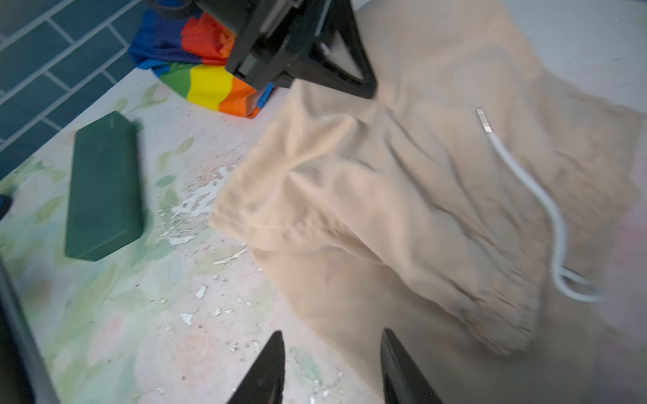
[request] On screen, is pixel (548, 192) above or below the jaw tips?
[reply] In the photo, pixel (548, 192) is above the jaw tips.
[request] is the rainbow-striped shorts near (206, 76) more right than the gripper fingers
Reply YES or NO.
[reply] NO
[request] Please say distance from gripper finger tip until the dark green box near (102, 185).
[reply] Looks like 33.3 centimetres.
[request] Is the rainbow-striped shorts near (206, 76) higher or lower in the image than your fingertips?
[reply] In the image, the rainbow-striped shorts near (206, 76) appears higher than the fingertips.
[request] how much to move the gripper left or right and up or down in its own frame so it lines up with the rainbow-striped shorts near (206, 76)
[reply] Shift 17.0 centimetres left and 10.0 centimetres up.
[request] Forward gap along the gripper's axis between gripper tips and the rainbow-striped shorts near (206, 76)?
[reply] 31.4 centimetres.
